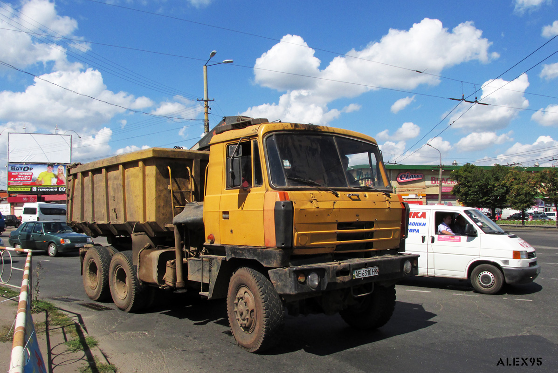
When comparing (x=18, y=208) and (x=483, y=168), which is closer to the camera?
(x=483, y=168)

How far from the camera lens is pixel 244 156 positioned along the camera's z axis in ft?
16.7

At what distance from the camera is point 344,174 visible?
5258mm

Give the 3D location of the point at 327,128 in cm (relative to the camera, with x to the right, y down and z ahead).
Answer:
(65, -79, 544)

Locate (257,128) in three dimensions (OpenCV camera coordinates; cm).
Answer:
(-27, -72, 500)

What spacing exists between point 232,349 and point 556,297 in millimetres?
6742

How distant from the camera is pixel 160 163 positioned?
6.51m

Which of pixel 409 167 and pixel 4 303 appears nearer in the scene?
pixel 4 303

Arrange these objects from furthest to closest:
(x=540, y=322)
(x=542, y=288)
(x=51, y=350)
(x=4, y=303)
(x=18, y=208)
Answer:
(x=18, y=208) > (x=542, y=288) > (x=4, y=303) > (x=540, y=322) > (x=51, y=350)

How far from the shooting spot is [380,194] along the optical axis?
214 inches

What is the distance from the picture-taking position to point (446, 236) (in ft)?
28.8

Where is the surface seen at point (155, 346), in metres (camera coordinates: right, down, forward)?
(-1.61, 2.08, 5.23)

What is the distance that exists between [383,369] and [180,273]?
3253mm

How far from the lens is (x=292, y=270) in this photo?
14.3 ft

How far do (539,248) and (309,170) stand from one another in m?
16.9

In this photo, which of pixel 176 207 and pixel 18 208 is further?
pixel 18 208

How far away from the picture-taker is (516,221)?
49.3m

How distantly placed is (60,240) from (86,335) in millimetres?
12990

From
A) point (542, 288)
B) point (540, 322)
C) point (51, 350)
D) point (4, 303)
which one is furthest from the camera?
point (542, 288)

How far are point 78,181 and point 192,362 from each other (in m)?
5.96

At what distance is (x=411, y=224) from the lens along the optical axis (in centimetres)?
933

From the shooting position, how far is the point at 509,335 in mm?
5594

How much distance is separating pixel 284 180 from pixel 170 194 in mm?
2594
